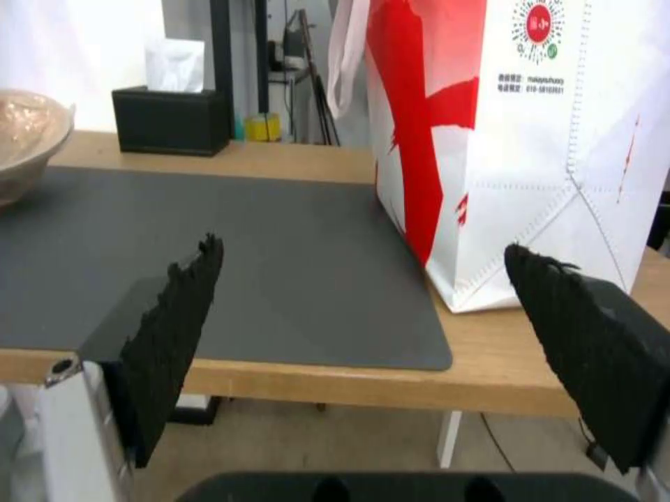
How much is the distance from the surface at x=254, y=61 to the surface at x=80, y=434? approximately 1.57 m
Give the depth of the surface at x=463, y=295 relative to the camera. approximately 0.32 m
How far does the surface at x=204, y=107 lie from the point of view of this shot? approximately 0.68 m
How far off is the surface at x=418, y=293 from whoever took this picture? approximately 0.36 m
